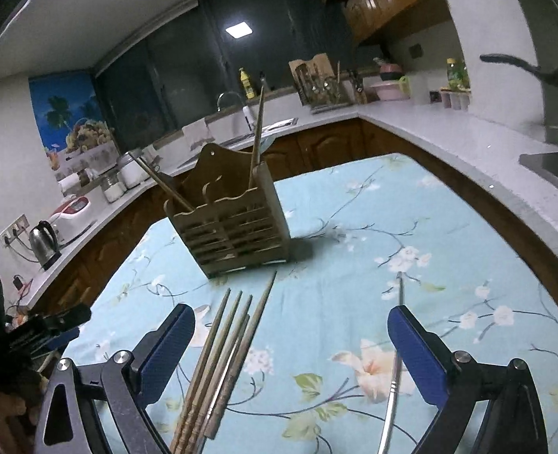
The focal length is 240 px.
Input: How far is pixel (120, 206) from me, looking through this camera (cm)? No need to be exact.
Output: 122
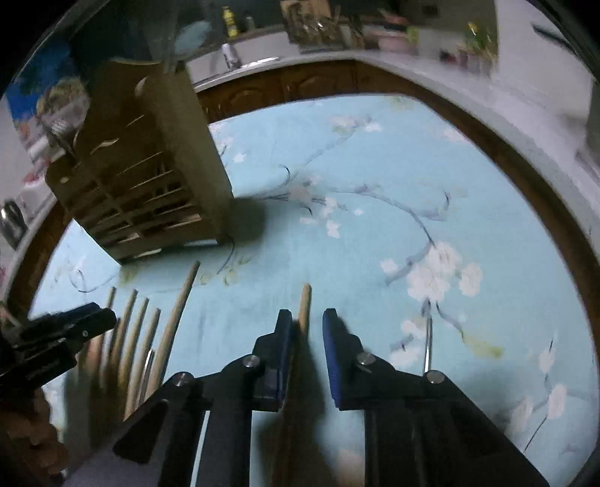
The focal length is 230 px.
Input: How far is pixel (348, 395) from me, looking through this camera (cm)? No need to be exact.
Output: 6
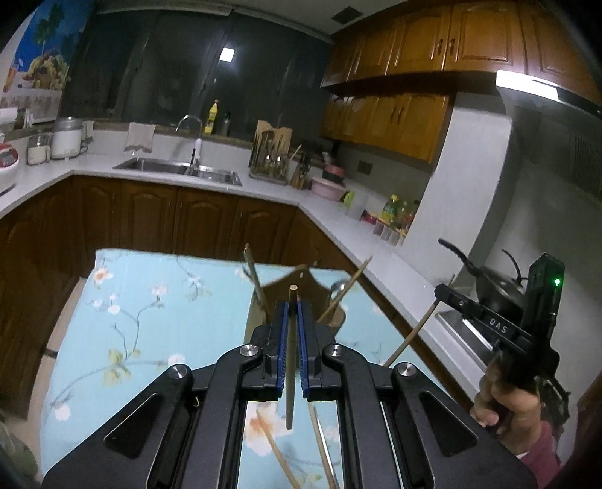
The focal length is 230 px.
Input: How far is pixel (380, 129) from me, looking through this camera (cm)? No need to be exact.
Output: 120
